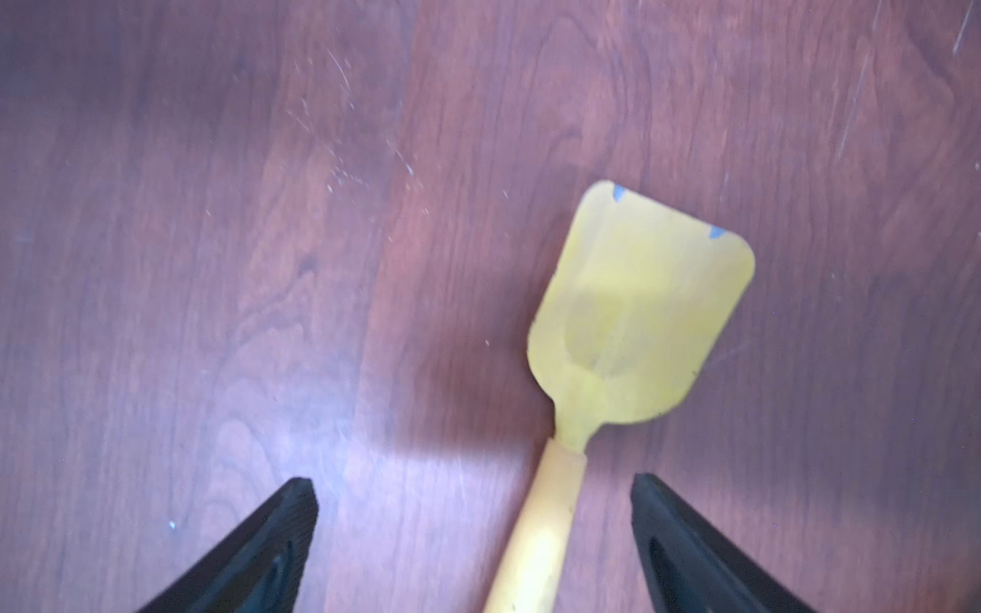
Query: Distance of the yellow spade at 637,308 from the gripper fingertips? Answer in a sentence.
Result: From the end effector fingertips to the yellow spade at 637,308 it is 9.6 centimeters.
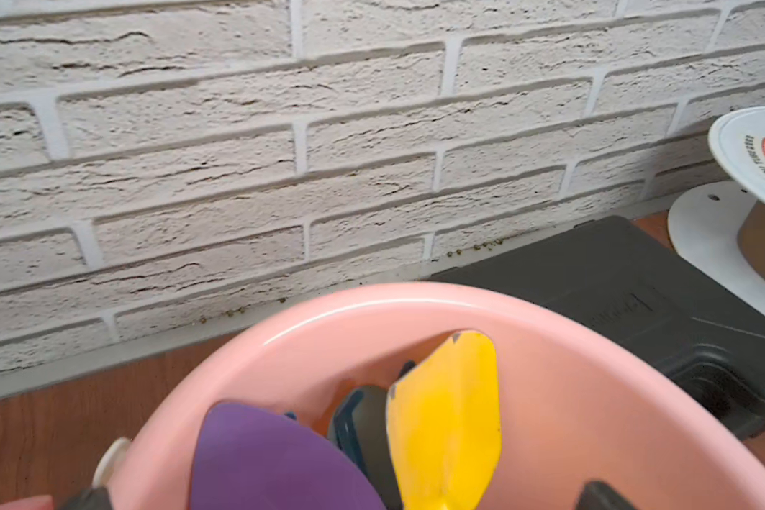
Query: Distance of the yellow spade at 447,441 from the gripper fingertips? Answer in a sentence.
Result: From the end effector fingertips to the yellow spade at 447,441 it is 10.5 centimeters.
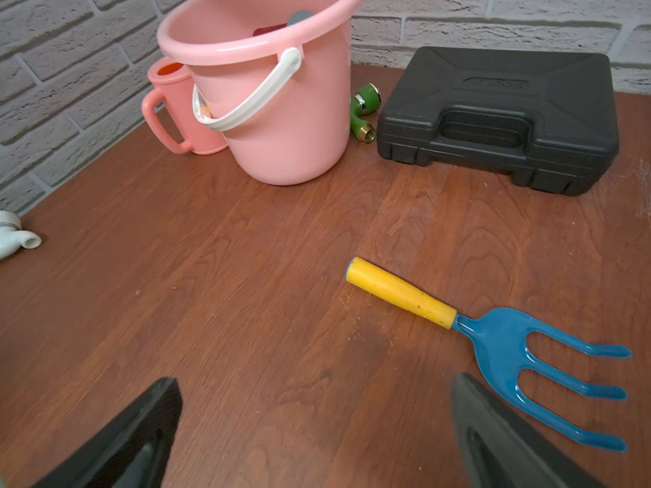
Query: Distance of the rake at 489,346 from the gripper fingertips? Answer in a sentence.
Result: From the end effector fingertips to the rake at 489,346 it is 19.7 centimeters.
